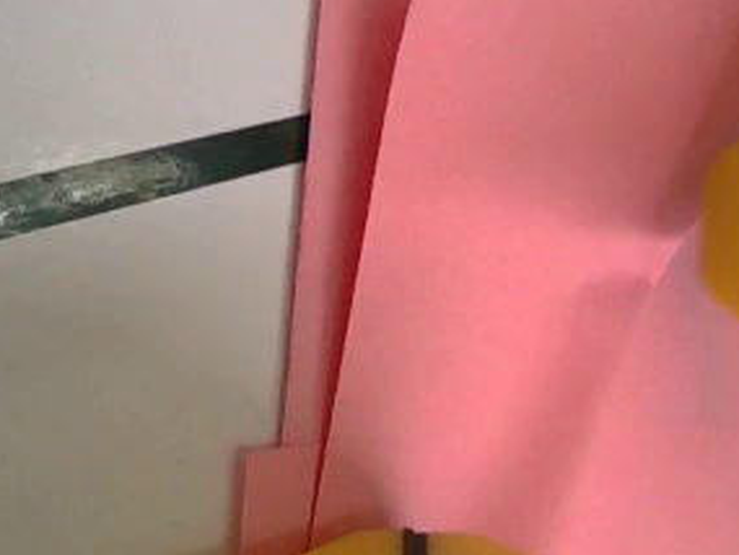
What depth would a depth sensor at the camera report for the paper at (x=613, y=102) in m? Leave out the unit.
0.108
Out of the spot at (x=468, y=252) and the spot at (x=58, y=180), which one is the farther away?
spot at (x=468, y=252)
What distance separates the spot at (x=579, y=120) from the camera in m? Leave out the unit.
0.105
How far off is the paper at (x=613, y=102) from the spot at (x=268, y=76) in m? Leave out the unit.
0.041
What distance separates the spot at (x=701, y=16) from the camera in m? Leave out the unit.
0.117
